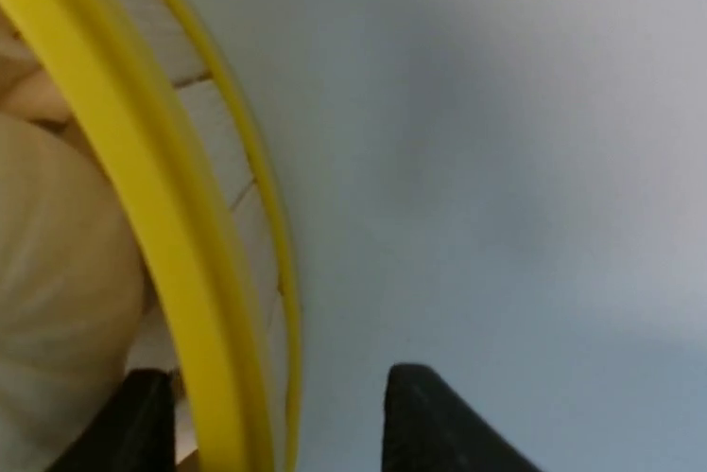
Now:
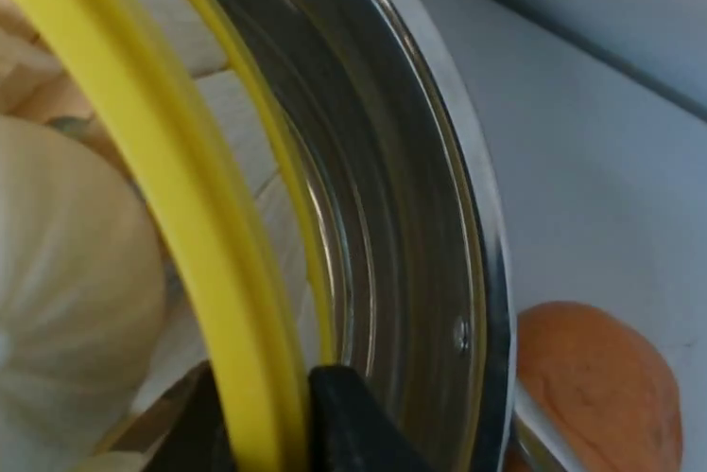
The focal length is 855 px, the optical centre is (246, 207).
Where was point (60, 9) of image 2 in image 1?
moved
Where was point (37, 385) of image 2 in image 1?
moved
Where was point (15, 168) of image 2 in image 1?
moved
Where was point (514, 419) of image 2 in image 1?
out of view
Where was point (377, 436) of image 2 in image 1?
on the gripper
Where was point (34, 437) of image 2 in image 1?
moved
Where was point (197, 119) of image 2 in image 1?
moved
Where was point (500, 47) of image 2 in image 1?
out of view
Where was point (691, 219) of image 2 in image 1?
out of view
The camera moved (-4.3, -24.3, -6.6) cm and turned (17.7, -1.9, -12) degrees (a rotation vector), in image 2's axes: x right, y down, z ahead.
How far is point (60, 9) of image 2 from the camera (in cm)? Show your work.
Match in image 1: it moved, so can't triangulate
Estimated depth ~ 8.2 cm
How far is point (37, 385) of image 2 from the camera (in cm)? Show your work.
Match in image 1: it moved, so can't triangulate
Estimated depth ~ 9.9 cm
